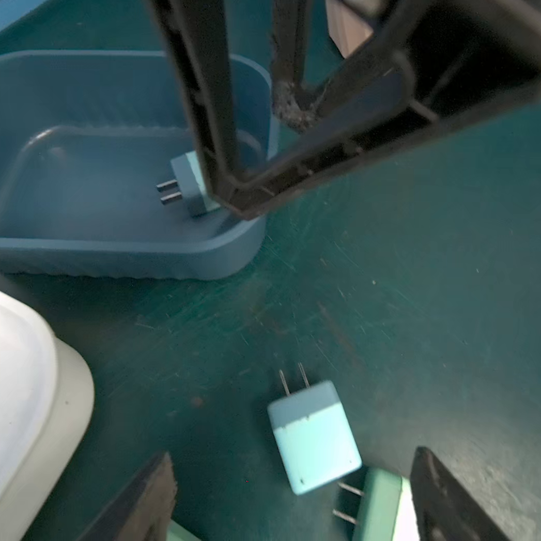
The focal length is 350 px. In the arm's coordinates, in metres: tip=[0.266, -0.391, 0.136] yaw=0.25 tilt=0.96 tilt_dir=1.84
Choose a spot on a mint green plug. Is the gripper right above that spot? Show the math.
Mint green plug: pixel (376, 506)
Where the gripper would land: (296, 448)
Offset right in the picture ≈ 0.041 m
Offset up in the picture ≈ -0.025 m
Picture right, in the arm's axes = (cos(yaw), sin(yaw)) = (cos(0.25), sin(0.25)) = (0.969, 0.247)
Picture up, in the arm's axes = (-sin(yaw), cos(yaw)) = (-0.247, 0.969)
Move = offset right × picture right + offset up × picture up = 0.041 × (0.969, 0.247) + (-0.025) × (-0.247, 0.969) = (0.046, -0.014) m
Goal = tip + move = (0.266, -0.391) + (0.046, -0.014) = (0.312, -0.405) m
Distance to move = √(0.046² + (-0.014)²) = 0.048 m
Lined up (within 0.02 m)? 0.048 ≥ 0.02, so no
